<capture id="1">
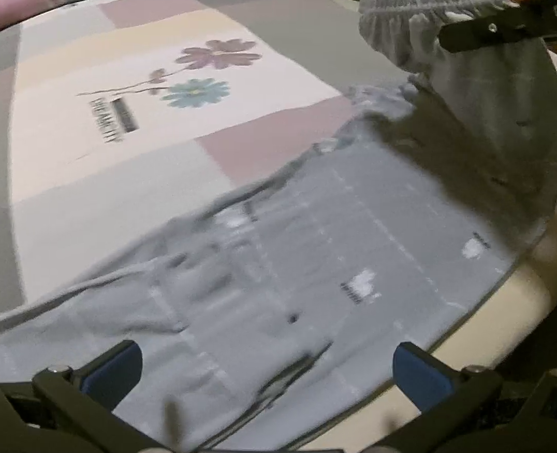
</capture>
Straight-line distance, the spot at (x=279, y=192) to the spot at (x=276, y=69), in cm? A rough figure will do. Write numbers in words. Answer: Twenty-three centimetres.
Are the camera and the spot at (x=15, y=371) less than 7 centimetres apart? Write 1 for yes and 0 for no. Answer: 0
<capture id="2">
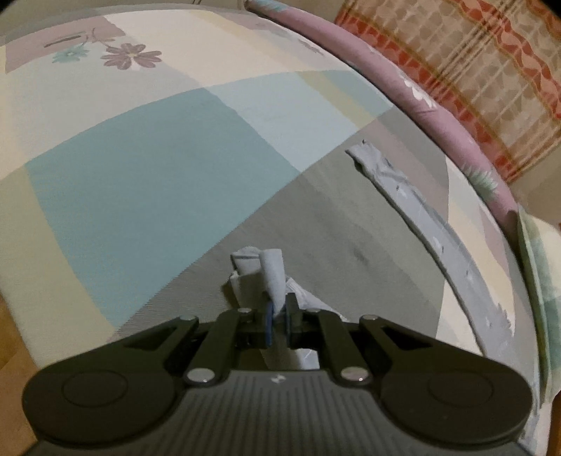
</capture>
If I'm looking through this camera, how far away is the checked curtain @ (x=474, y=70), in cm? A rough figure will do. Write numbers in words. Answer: One hundred thirty-eight centimetres.
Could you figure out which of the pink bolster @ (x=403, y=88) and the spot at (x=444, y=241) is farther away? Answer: The pink bolster @ (x=403, y=88).
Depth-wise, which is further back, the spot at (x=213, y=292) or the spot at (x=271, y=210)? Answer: The spot at (x=271, y=210).
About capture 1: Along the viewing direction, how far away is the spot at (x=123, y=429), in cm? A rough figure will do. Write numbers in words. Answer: Six centimetres.
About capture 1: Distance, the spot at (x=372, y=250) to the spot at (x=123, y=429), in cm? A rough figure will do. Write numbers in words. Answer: Twenty-two centimetres.
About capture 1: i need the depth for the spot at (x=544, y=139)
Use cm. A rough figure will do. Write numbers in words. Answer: Twenty-two centimetres.
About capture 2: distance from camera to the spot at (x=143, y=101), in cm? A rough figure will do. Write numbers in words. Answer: Twenty-three centimetres.
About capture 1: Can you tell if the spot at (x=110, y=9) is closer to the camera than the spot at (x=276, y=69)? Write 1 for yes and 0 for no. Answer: 0
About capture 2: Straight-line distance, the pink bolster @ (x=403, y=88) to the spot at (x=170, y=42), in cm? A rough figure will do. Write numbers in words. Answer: Seventy-one centimetres.
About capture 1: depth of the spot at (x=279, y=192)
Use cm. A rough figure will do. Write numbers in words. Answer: Twenty-nine centimetres.
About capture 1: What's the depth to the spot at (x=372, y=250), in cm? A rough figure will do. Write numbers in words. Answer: Twenty-six centimetres.
